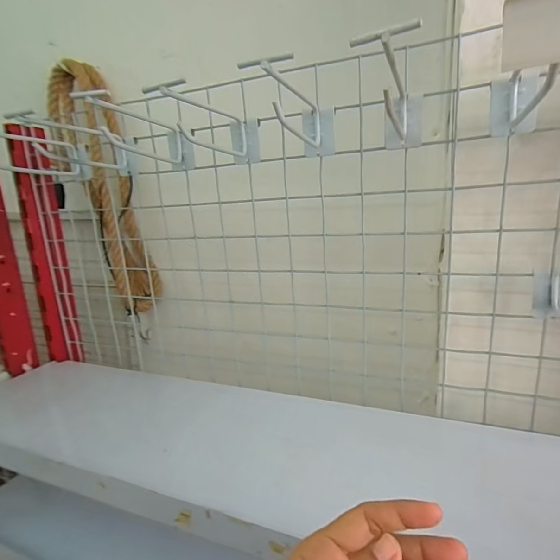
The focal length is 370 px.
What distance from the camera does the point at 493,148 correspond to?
1.436 ft

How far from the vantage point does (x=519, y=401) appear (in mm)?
486

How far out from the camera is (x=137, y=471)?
2.670 ft

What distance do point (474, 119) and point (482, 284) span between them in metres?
0.200

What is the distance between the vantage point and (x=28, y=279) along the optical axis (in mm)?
700

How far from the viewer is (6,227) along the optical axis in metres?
0.654

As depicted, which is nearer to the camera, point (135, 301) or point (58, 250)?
point (58, 250)

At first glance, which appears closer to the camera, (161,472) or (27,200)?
(27,200)

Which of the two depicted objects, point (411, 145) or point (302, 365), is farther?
point (302, 365)

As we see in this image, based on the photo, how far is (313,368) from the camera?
0.559 meters

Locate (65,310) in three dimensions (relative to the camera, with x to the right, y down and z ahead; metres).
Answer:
(-0.429, 0.061, 0.738)

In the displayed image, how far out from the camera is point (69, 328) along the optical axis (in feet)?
2.379

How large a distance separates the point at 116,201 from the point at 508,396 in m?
0.840

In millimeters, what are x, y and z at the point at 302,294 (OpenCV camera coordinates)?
(33, 21, 530)

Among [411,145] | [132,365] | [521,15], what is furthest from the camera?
[132,365]

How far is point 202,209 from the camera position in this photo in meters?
0.551

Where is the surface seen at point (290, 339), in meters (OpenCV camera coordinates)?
(0.016, 0.089, 0.557)

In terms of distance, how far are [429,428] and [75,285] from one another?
69.8cm

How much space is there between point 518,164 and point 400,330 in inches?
9.46

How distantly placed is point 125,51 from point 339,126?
0.665 meters

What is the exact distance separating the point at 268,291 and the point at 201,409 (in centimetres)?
46.9

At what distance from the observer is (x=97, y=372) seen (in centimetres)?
74.1

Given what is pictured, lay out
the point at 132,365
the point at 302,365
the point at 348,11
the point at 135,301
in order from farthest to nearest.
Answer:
1. the point at 132,365
2. the point at 135,301
3. the point at 348,11
4. the point at 302,365
